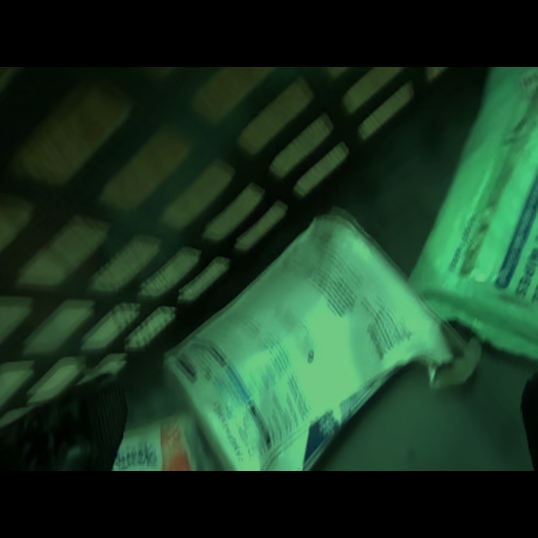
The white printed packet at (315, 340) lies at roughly 14.8 cm from the camera.
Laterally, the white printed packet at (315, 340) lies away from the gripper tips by 0.4 cm left.
